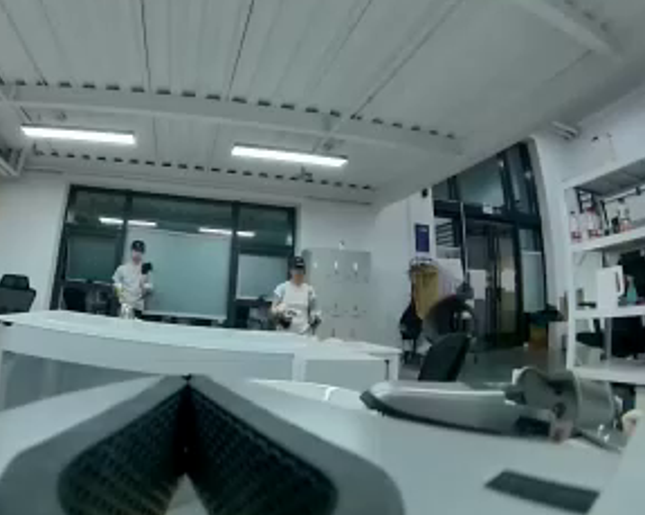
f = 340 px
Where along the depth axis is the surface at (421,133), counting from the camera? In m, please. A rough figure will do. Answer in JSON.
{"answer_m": 3.93}
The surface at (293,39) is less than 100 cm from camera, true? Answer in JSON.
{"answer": false}
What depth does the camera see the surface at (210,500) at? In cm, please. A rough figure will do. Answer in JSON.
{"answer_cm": 9}
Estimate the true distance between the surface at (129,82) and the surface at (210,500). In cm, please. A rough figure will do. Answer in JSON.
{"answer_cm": 325}
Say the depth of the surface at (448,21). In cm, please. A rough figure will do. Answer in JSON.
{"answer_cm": 222}
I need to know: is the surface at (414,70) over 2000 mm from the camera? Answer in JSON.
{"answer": true}
